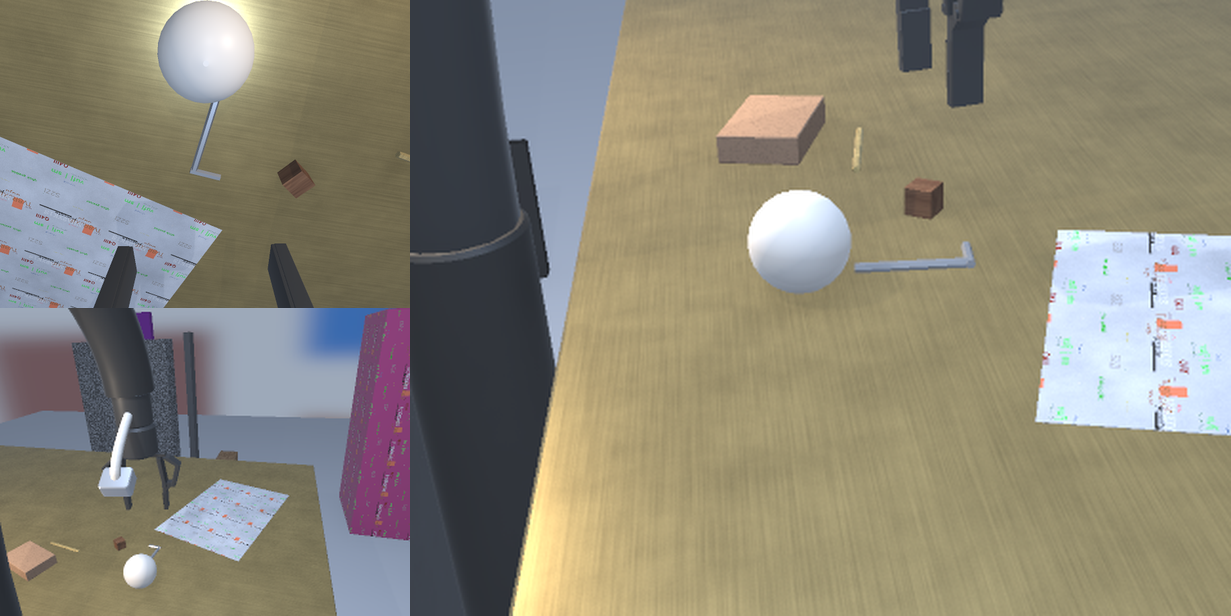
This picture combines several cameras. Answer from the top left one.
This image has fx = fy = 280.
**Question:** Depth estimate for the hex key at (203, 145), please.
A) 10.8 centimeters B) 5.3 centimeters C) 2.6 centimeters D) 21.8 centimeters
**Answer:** D

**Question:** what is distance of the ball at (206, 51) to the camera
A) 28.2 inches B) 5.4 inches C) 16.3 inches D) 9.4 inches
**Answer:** B

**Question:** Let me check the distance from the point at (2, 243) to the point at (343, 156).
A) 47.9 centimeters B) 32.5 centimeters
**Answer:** B

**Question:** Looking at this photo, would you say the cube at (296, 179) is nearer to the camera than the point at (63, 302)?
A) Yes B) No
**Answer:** A

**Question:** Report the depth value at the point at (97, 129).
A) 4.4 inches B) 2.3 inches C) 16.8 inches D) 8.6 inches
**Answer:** D

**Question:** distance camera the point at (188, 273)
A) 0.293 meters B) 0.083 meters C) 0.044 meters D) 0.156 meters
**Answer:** A

